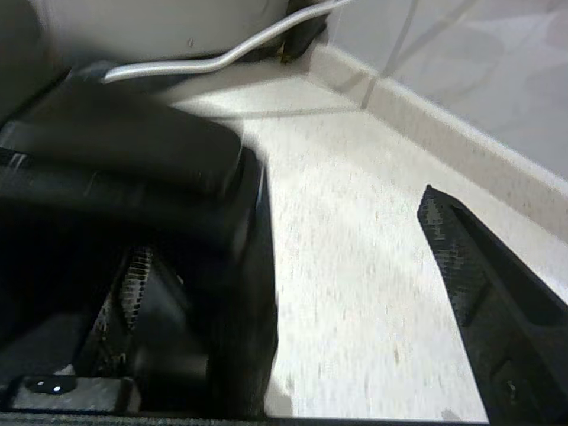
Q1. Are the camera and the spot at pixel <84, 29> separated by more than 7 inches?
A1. Yes.

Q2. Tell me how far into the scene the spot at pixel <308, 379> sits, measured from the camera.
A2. 8.9 inches.

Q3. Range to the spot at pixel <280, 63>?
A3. 21.8 inches.

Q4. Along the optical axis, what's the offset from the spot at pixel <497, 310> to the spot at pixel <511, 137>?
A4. 13.1 inches.

